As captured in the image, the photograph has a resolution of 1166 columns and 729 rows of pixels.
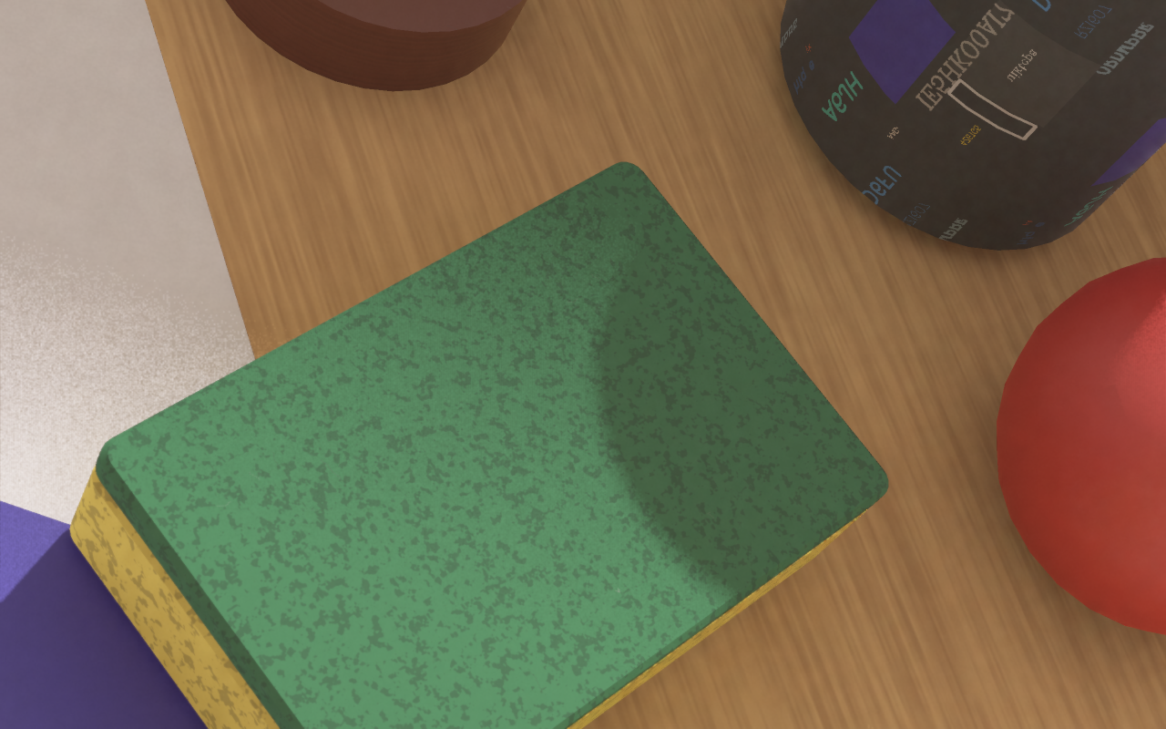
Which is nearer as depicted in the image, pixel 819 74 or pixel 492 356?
pixel 492 356

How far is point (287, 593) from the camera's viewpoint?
331 mm

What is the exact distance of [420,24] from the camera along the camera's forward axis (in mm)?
405

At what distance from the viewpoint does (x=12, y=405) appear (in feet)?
1.190

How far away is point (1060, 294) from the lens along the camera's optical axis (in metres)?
0.456

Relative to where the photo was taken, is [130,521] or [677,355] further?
[677,355]

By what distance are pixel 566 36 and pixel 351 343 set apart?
0.364 feet

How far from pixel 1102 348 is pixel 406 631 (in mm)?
133

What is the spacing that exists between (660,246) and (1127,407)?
0.274 ft

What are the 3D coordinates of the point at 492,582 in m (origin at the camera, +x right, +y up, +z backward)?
(-0.014, -0.034, -0.344)

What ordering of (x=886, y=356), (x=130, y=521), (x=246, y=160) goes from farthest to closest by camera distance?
(x=886, y=356) → (x=246, y=160) → (x=130, y=521)

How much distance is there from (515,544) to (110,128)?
4.34 inches

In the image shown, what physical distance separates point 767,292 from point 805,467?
2.44 inches

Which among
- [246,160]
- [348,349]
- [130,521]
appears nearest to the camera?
[130,521]

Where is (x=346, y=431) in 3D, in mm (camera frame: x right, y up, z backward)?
(-37, -10, -348)

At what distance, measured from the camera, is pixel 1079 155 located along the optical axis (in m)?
0.418

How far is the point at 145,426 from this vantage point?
336mm

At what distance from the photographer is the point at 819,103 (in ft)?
1.441

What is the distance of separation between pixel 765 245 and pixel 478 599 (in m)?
0.121

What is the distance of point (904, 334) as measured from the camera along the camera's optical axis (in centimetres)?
43.7

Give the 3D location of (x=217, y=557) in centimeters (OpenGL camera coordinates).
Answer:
(-5.4, -2.8, -33.0)

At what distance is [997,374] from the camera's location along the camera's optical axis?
17.34 inches
